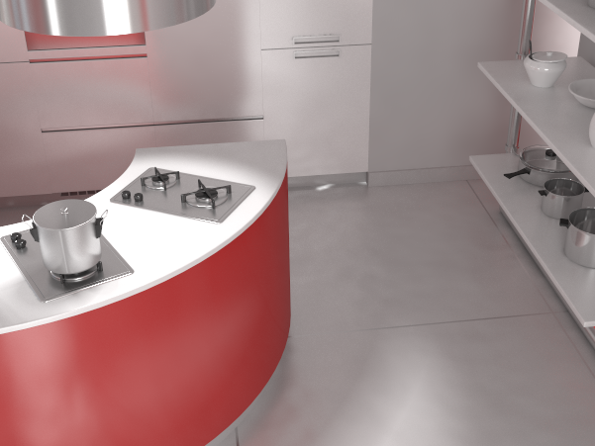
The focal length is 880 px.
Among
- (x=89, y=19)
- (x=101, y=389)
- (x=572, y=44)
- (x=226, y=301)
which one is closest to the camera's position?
(x=89, y=19)

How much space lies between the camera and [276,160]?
3.46 m

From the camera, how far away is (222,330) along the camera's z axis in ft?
10.1

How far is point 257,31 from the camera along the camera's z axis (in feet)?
15.2

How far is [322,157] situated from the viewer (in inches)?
199

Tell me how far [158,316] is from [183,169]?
2.57 feet

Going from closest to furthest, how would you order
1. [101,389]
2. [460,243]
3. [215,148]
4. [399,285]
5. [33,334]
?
[33,334]
[101,389]
[215,148]
[399,285]
[460,243]

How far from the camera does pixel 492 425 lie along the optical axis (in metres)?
3.40

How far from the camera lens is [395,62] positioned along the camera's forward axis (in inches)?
189

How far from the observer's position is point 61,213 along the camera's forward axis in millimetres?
2685

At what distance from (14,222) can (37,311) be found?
7.89 feet

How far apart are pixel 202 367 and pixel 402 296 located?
1413mm

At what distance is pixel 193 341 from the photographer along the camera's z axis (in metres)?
2.96

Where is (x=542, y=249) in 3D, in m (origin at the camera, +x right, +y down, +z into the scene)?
(1.05, 0.11, 3.74)

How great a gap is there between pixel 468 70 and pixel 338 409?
2.27m

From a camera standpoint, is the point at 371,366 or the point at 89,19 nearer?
the point at 89,19

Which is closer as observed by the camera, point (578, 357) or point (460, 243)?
point (578, 357)

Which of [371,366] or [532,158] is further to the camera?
[532,158]

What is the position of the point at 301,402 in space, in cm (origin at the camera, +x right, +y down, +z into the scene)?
(2, 72, 353)

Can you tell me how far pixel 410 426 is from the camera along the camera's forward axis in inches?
134

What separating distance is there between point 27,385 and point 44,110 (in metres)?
2.38

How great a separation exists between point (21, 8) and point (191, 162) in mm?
1171

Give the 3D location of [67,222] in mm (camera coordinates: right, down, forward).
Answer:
(-687, -3, 2641)
